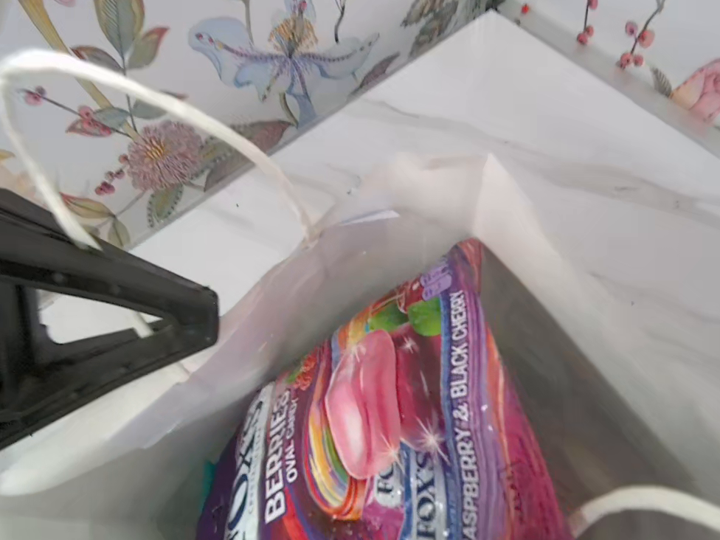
Estimate depth: point (259, 461).
(a) 19.7 cm
(b) 35.3 cm
(c) 6.2 cm
(d) 11.0 cm
a
Need to know the nearer one: point (151, 392) or point (662, 300).
(a) point (662, 300)
(b) point (151, 392)
b
how much deeper in the frame is point (174, 147) than point (441, 533)
(a) 111.5 cm
(b) 55.7 cm
(c) 39.4 cm
(d) 78.8 cm
c
